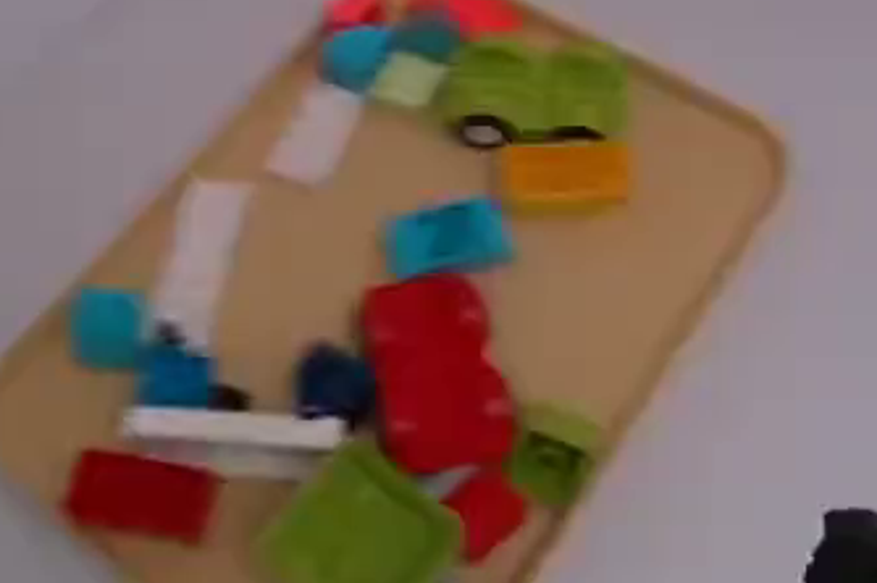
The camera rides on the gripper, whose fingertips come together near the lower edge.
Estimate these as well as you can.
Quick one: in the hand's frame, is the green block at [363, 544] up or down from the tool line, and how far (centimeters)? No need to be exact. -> The gripper should go 25 cm down.
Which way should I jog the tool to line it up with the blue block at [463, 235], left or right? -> Right, judging by the image.
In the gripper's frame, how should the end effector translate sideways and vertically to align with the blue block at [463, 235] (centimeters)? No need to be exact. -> The gripper should go 7 cm right and 17 cm down.
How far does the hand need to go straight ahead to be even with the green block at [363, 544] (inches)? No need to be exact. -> It's 10 in.
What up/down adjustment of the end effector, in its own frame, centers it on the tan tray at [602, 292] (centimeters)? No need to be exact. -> The TCP, moving up or down in the gripper's frame to center on the tan tray at [602, 292], needs to go 19 cm down.
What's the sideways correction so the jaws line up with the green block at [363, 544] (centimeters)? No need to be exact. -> My estimate is 2 cm right.
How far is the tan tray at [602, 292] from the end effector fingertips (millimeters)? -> My estimate: 442 mm.
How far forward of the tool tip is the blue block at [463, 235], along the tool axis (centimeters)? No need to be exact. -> About 38 cm, forward only.
